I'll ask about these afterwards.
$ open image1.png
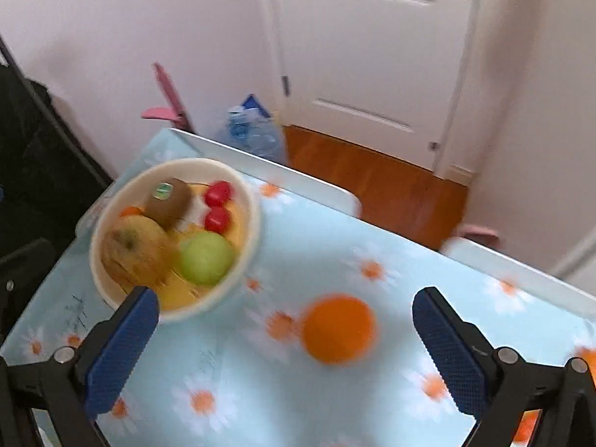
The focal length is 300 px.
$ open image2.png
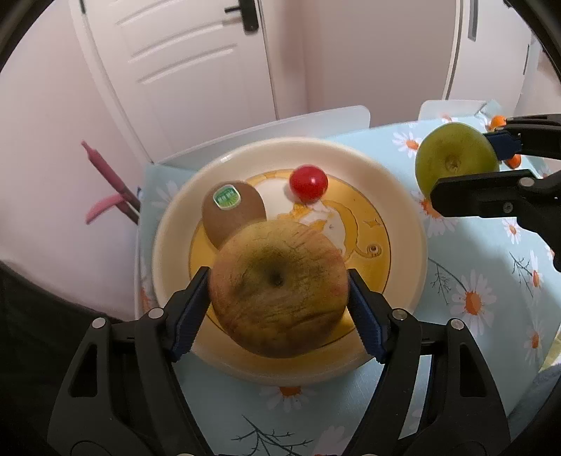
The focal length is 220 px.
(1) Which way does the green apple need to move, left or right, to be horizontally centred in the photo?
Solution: Left.
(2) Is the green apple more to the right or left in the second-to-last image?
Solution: Left.
